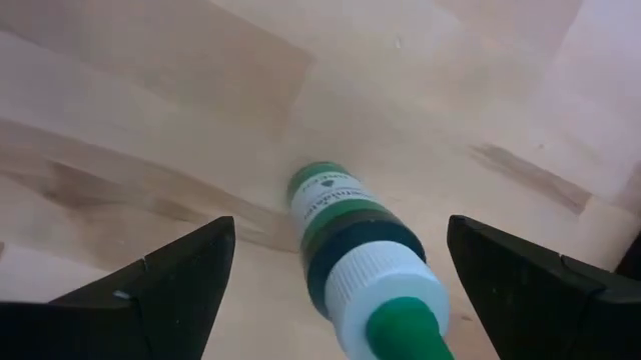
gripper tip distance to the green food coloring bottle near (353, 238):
1.4 cm
